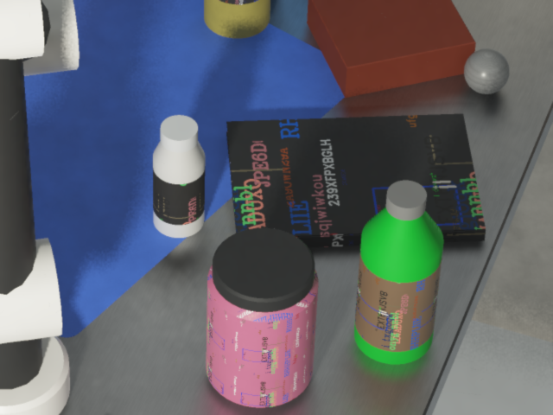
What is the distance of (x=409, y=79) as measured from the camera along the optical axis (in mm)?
2203

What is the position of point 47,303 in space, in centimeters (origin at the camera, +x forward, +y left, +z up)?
(183.8, 16.8, -7.1)

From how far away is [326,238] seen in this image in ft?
6.76

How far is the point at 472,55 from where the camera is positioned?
7.182ft

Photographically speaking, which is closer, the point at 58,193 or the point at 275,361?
the point at 275,361

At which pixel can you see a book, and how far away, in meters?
[351, 175], 2.108 meters

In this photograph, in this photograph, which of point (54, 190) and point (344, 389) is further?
point (54, 190)

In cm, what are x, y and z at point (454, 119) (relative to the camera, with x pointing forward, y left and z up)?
(216.0, -15.3, 7.6)

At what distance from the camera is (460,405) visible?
2879 millimetres

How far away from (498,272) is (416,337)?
954 millimetres

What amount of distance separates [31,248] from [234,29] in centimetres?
47.4

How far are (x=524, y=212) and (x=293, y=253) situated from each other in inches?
38.35

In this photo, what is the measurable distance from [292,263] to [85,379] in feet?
0.66

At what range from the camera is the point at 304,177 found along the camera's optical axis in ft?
6.90

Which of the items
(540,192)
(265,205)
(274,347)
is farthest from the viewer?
(540,192)

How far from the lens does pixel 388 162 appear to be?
212.1cm

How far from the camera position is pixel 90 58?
7.286 feet

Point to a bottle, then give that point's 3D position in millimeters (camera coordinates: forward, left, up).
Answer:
(398, 277), at (1908, -93, -54)

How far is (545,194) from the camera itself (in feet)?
9.17
